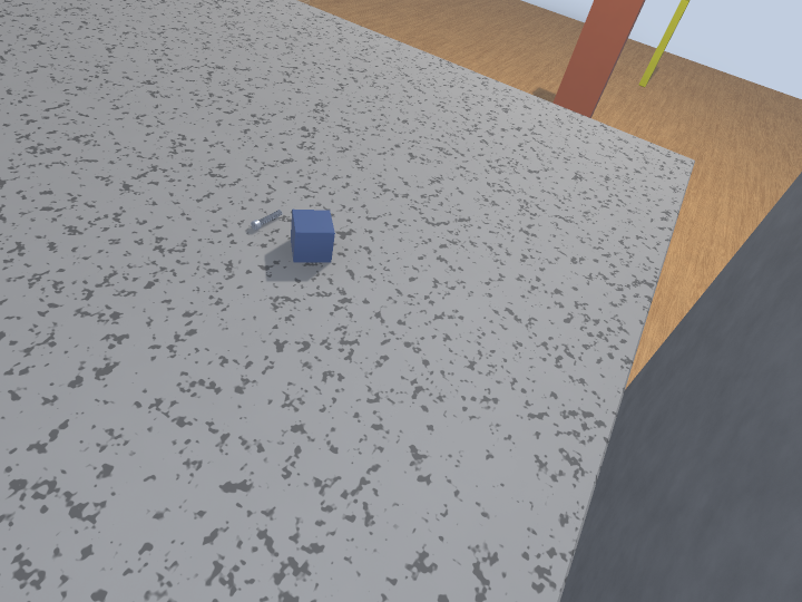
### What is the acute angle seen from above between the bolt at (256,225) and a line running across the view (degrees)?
~55 deg.

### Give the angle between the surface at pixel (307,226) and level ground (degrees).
~1 deg.

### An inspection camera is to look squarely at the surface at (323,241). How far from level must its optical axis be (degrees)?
~0 deg.

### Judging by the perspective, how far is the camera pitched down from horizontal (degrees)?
~43 deg.

